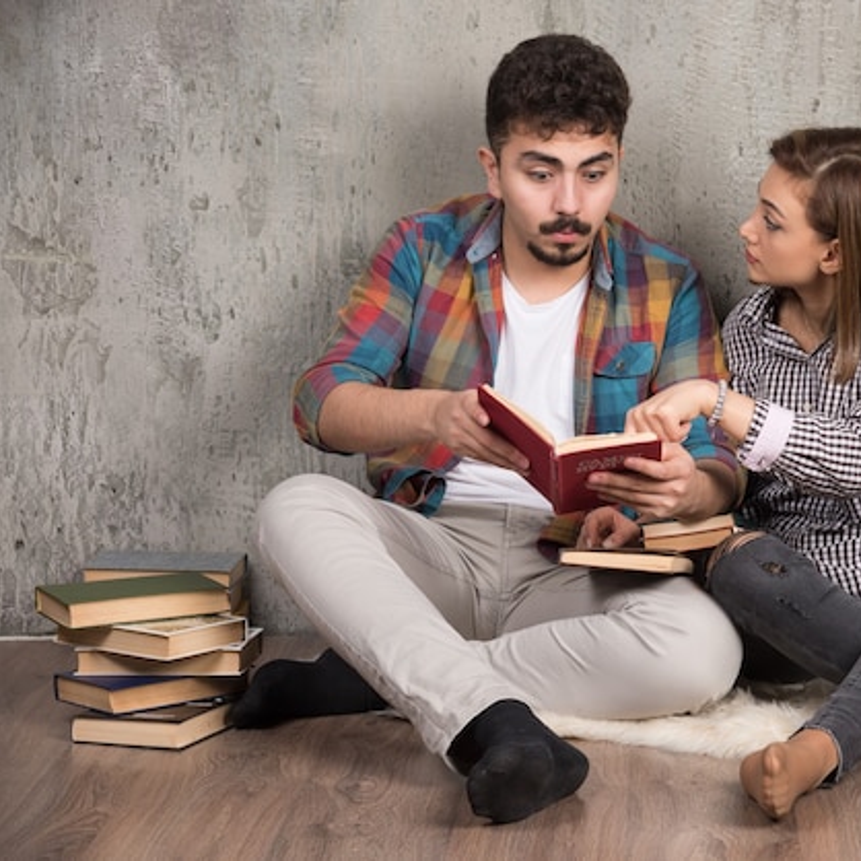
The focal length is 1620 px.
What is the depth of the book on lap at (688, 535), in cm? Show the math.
Edges: (642, 541), (735, 529)
Actual size: about 15.8 cm
Size in pixels = sqrt((735 - 642)^2 + (541 - 529)^2) = 94 px
Depth = focal length * actual size / size in pixels = 1620 * 15.8 / 94 = 272.3 cm
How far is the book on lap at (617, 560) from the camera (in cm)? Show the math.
Edges: (558, 555), (693, 566)
Actual size: about 22.0 cm
Size in pixels = sqrt((693 - 558)^2 + (566 - 555)^2) = 135 px
Depth = focal length * actual size / size in pixels = 1620 * 22.0 / 135 = 264.0 cm
